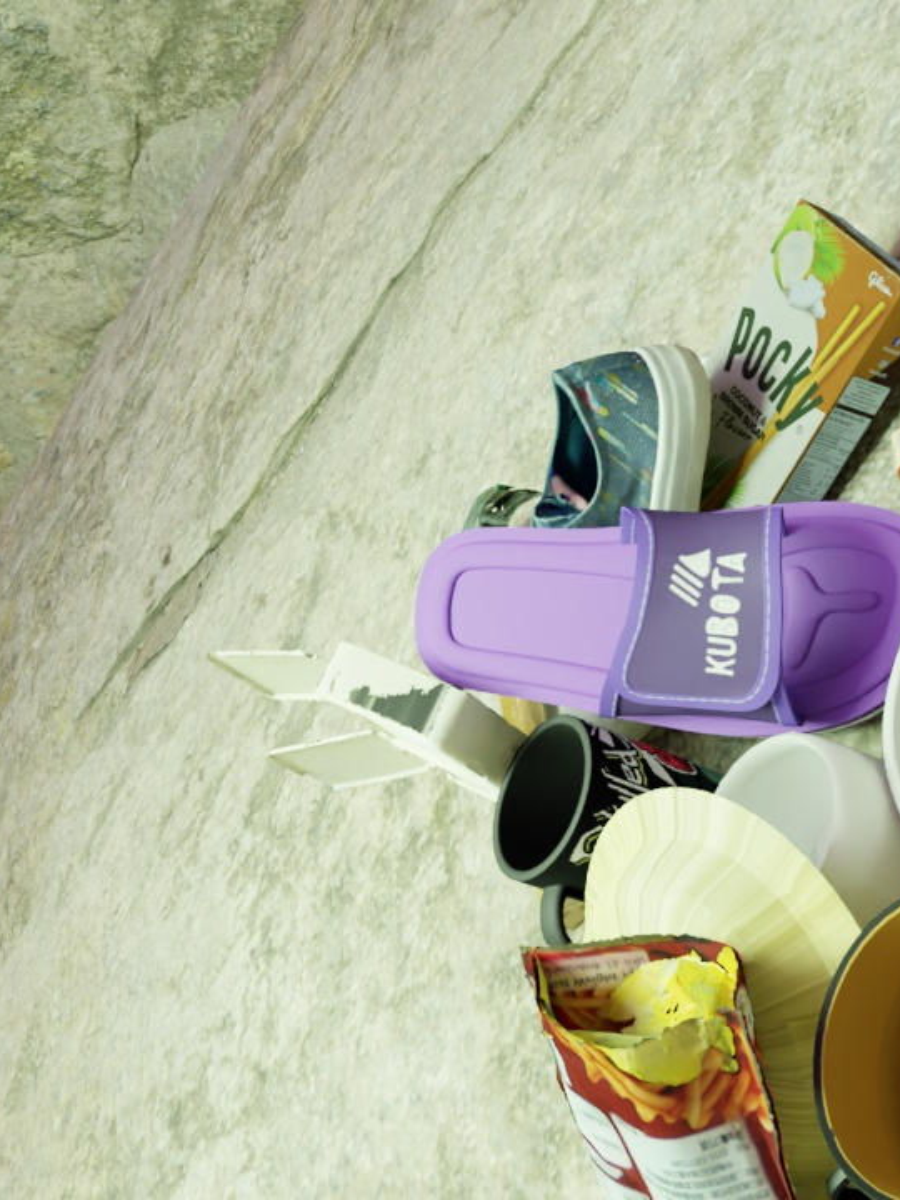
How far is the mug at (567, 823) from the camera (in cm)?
73.5
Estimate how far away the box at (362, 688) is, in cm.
81.7
